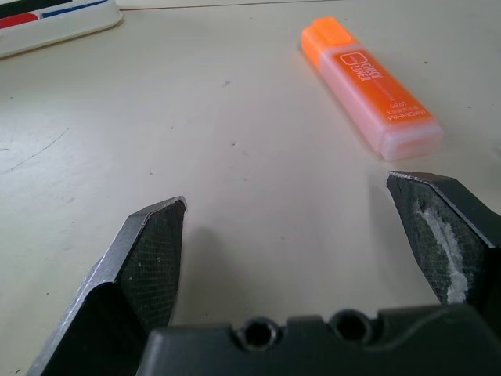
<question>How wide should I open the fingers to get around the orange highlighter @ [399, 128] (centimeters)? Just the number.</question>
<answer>2.5</answer>
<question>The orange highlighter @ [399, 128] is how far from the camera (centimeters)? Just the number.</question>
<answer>11.4</answer>
